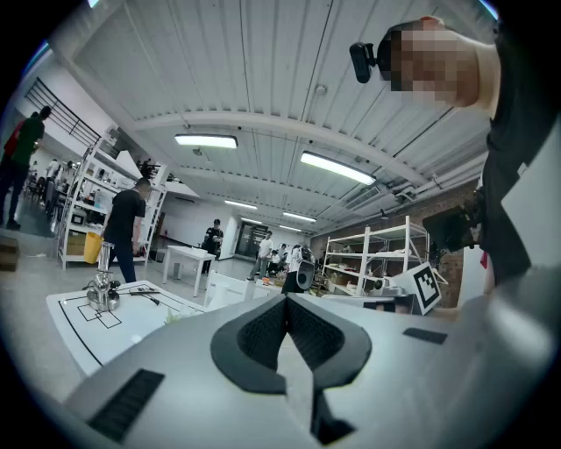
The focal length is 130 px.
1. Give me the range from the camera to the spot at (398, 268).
197.6 centimeters.
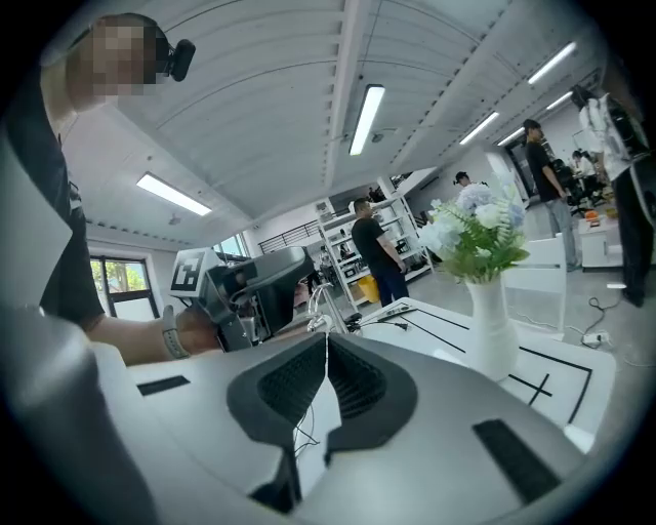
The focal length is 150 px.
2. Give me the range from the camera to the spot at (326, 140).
203.9 centimeters.
